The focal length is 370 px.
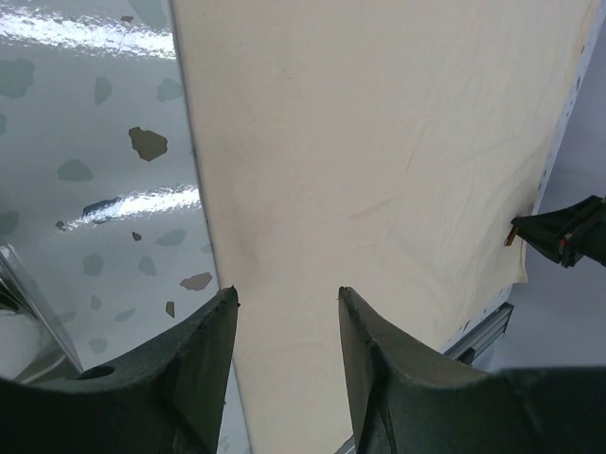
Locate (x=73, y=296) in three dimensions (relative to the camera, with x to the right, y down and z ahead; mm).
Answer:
(-115, 33, 179)

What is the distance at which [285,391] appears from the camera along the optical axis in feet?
1.076

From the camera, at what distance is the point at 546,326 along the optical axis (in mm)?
791

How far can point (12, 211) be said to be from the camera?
0.496 ft

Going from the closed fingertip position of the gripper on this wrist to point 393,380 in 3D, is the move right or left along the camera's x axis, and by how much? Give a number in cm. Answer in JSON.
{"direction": "right", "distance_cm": 2.3}

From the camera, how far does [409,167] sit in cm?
34.2

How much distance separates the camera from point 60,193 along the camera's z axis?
160mm

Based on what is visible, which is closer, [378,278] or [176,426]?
[176,426]

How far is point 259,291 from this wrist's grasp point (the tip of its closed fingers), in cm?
11.9

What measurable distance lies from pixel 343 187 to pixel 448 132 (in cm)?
15.5

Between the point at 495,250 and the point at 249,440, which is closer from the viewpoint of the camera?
the point at 249,440

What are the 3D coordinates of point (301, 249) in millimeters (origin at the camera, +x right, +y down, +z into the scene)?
(-6, 14, 278)

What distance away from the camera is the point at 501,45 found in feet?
1.260

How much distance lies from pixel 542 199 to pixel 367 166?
58.7cm

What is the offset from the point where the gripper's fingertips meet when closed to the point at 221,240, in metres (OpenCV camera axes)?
(-0.046, -0.018, 0.077)

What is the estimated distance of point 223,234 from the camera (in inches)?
8.86

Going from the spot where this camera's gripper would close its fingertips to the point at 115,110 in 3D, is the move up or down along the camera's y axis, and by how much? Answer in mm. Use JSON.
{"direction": "up", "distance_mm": 78}

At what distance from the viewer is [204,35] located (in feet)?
0.581

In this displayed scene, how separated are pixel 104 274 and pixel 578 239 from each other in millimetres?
618

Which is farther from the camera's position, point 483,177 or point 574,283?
point 574,283

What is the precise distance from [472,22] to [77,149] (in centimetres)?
34.1

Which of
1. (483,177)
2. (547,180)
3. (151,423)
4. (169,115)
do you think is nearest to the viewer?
(151,423)

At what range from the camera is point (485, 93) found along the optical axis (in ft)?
1.299

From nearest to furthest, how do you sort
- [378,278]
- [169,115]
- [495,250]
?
[169,115] < [378,278] < [495,250]

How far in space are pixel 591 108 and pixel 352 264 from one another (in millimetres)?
620

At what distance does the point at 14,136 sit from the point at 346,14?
19.2 centimetres

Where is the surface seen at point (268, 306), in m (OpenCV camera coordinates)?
(-0.030, 0.057, 0.275)
